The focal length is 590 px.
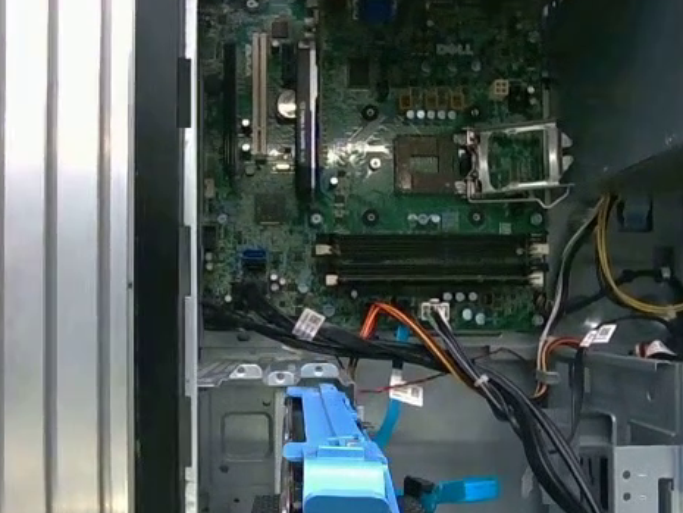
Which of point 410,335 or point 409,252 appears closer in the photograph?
point 410,335

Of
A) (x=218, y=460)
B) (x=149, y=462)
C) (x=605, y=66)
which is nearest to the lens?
(x=149, y=462)

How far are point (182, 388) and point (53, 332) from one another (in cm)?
21.5

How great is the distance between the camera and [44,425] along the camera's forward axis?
40.4cm

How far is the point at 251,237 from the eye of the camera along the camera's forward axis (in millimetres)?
409

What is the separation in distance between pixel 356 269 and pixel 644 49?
20.7 centimetres

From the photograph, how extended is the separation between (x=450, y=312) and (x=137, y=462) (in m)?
0.24

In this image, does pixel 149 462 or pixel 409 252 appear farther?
pixel 409 252

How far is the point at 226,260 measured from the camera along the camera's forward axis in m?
0.40

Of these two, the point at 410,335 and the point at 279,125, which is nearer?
the point at 410,335

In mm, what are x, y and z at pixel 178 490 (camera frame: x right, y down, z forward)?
(-71, 102, 244)

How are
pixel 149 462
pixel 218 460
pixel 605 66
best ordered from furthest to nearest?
pixel 218 460 > pixel 605 66 > pixel 149 462

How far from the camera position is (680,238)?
17.50 inches

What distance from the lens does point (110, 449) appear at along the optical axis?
404mm

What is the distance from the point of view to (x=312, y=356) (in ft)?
1.15

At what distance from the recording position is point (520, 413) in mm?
348

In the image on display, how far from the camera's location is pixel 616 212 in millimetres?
442

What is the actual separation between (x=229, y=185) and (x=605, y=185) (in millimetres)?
249

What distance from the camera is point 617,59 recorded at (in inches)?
14.00

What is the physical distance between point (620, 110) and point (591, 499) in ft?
0.71

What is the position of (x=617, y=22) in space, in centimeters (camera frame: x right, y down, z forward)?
(15.8, -13.4, 35.7)

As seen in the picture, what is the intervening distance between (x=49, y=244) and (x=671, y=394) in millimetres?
403

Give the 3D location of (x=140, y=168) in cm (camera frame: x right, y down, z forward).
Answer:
(-8.8, -3.9, 25.3)
